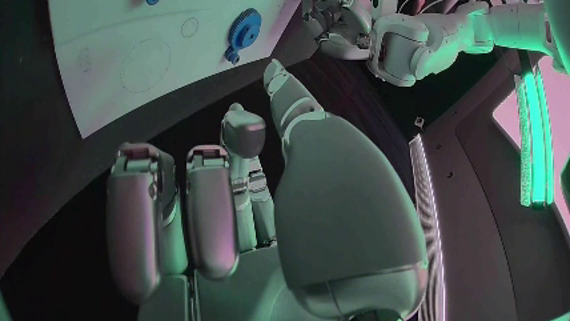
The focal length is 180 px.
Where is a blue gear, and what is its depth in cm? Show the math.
Position in the image: (244, 31)
Edges: (225, 54), (259, 13)
Apparent size = sqrt((259 - 225)^2 + (54 - 13)^2) = 53 px
True size ≈ 7.5 cm
Depth = focal length * true size / apparent size = 180 * 7.5 / 53 = 25.5 cm
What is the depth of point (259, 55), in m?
0.371
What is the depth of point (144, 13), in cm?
10.5
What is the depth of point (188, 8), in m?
0.145
